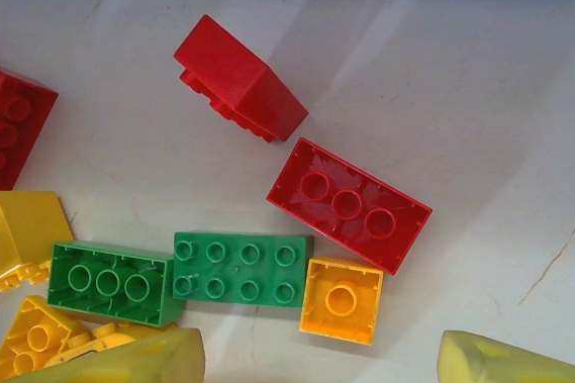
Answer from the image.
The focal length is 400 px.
end effector lateral offset to the small orange brick at x=342, y=300 (inches; count right as positive) ... 0.4
the green eight-stud brick at x=243, y=268 side relative to gripper (left/right) ... left
fingertips to the red upturned brick at x=349, y=202 (inches) ... 3.3
fingertip plane to the red sloped brick at x=241, y=78 (inches) ... 2.8
the small orange brick at x=342, y=300 camera distance (inches) ... 6.8
Wrist camera up/down from the gripper axis toward the red sloped brick at x=241, y=78 ... up
side shift to align with the red sloped brick at x=241, y=78 (inches; positive means right) ... -1.1
axial distance tip to the green eight-stud brick at x=243, y=268 (inches) ... 3.0
